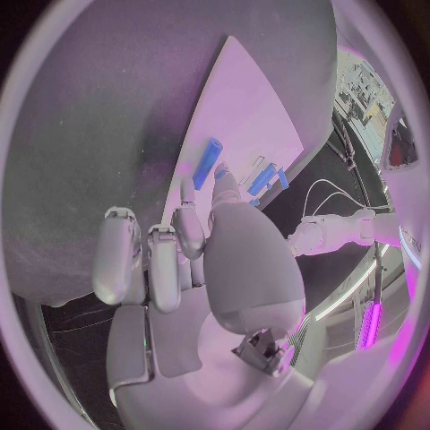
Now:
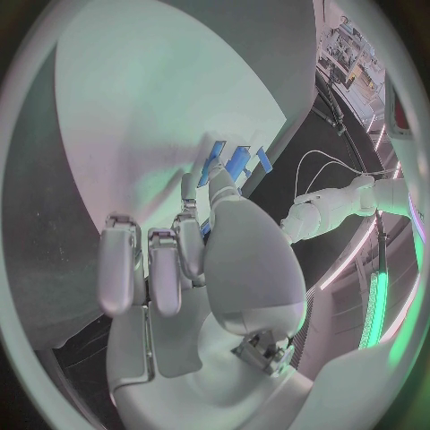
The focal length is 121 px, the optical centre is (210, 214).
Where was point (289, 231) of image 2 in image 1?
[294, 244]
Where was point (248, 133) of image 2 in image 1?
[276, 154]
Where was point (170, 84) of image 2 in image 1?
[251, 115]
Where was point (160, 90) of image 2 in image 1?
[246, 116]
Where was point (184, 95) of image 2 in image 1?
[254, 122]
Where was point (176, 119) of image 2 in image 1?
[245, 134]
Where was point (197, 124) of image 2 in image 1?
[253, 140]
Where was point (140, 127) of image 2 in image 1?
[230, 131]
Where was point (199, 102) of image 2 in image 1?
[258, 128]
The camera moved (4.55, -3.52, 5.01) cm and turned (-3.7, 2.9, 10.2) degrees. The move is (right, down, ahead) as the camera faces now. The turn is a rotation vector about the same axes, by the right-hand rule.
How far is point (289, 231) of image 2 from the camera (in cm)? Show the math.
Same point in image 1: (294, 244)
Lens distortion: too large to triangulate
Depth ≈ 30.2 cm
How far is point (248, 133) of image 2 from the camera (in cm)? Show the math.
Same point in image 1: (276, 154)
Lens distortion: too large to triangulate
Depth ≈ 16.5 cm
